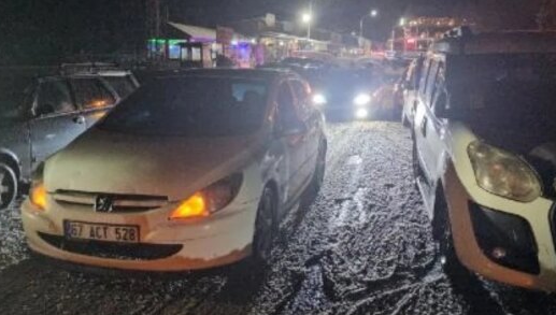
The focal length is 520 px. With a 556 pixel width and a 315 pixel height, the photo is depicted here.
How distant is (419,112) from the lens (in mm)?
7084

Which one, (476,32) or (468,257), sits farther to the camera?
(476,32)

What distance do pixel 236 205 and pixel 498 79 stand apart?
2838 mm

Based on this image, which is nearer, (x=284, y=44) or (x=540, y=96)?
(x=540, y=96)

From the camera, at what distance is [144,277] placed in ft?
11.7

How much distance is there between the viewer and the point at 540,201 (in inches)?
128

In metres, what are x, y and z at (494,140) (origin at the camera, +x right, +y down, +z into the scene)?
(1.47, -0.12, 3.60)

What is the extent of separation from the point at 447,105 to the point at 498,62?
68 centimetres

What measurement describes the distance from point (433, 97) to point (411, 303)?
256 centimetres

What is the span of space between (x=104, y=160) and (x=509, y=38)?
12.4ft

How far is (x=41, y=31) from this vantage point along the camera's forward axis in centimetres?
2418

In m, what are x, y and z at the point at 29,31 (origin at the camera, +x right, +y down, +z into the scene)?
(-11.08, -5.61, 22.96)

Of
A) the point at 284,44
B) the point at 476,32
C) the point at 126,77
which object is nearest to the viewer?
the point at 476,32

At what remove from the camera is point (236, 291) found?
4.03m

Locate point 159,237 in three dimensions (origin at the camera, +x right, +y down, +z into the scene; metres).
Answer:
(-0.81, 0.54, 3.54)

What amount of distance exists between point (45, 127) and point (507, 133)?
17.3ft

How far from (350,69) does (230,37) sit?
61.8 ft

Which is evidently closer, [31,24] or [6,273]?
[6,273]

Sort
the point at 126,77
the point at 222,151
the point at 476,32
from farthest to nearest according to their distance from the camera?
the point at 126,77 → the point at 476,32 → the point at 222,151

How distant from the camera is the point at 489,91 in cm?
469

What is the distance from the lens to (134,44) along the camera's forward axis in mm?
30630

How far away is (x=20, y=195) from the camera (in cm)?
649

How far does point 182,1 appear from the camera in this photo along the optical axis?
4254 cm
